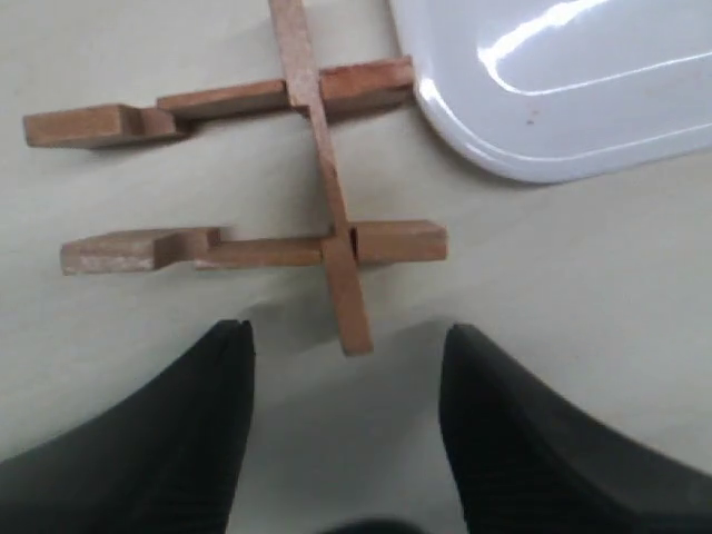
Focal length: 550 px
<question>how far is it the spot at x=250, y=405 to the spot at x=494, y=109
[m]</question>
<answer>About 0.085 metres</answer>
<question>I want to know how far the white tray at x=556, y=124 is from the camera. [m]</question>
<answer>About 0.125 metres</answer>
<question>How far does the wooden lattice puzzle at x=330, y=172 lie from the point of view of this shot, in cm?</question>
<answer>About 10.7 centimetres</answer>
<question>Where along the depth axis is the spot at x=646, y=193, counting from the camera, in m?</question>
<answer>About 0.127 metres</answer>
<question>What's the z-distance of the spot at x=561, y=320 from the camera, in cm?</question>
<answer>About 13.1 centimetres</answer>
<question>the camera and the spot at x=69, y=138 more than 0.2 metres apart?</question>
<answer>No</answer>
